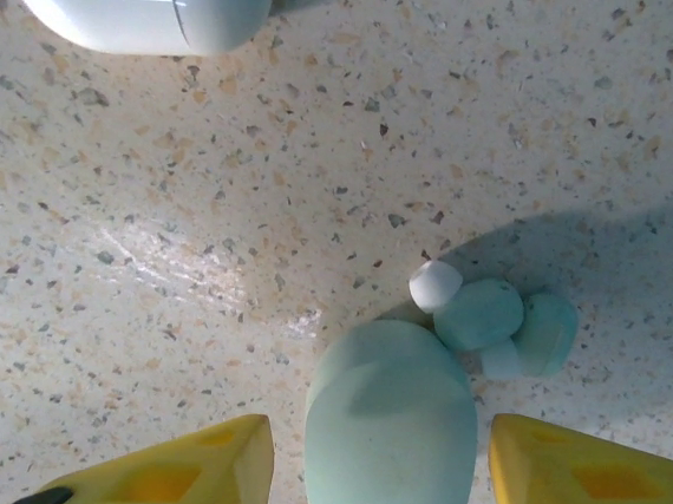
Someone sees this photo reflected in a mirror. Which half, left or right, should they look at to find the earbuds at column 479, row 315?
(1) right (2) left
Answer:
2
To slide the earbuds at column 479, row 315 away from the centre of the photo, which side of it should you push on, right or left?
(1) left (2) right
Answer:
1
